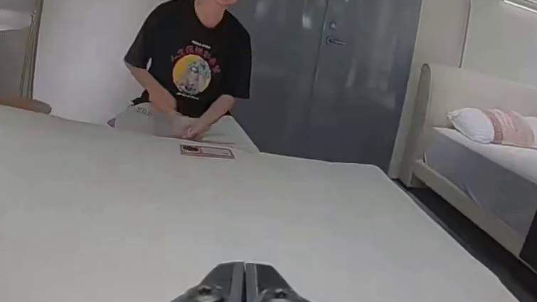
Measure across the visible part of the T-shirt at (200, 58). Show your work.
Real span ≈ 52.9 cm
Edges: (151, 12), (243, 98)
Span in the image = √((243 - 151)² + (98 - 12)²) = 126 px
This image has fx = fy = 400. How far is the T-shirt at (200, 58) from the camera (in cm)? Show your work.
Distance = focal length · real span / span in the image = 400 · 52.9 / 126 = 167.9 cm
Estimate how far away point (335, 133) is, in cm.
299.4
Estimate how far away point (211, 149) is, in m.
1.268
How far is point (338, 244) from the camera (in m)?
0.747
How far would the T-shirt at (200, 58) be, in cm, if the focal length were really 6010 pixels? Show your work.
Distance = focal length · real span / span in the image = 6010 · 52.9 / 126 = 2523.2 cm
